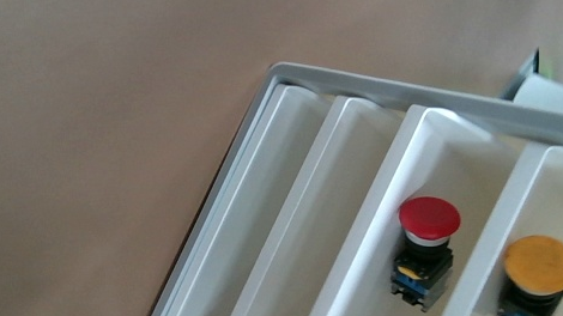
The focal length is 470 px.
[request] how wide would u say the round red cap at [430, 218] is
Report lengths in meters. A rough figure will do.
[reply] I'd put it at 0.04 m.
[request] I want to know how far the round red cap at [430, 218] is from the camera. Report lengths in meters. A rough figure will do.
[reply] About 0.30 m from the camera.
